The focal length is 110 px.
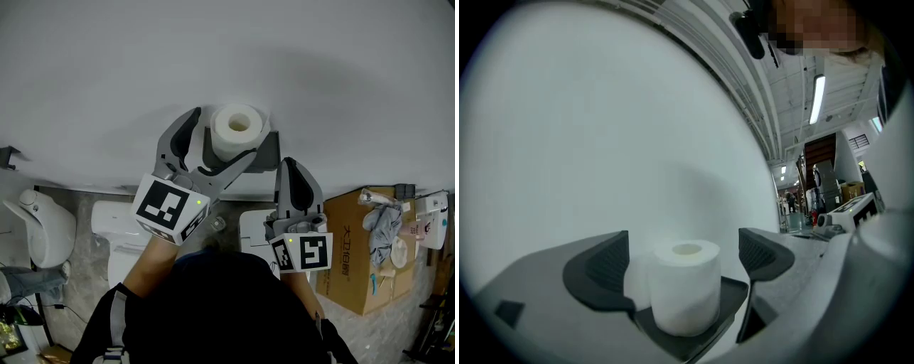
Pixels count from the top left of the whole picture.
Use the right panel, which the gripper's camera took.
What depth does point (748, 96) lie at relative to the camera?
3.515ft

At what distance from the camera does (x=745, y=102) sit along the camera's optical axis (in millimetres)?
1180

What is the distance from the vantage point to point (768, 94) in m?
0.910

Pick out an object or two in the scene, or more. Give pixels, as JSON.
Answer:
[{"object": "roll", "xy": [686, 285]}, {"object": "holder", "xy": [697, 340]}]

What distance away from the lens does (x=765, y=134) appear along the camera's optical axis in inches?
70.24

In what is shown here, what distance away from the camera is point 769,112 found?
4.067ft

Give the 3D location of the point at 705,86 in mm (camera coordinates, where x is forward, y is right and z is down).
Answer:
(552, 125, -614)

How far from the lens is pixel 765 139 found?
1.938 meters

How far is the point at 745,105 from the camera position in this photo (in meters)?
1.255

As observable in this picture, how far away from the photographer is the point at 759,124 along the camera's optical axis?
154.8 centimetres
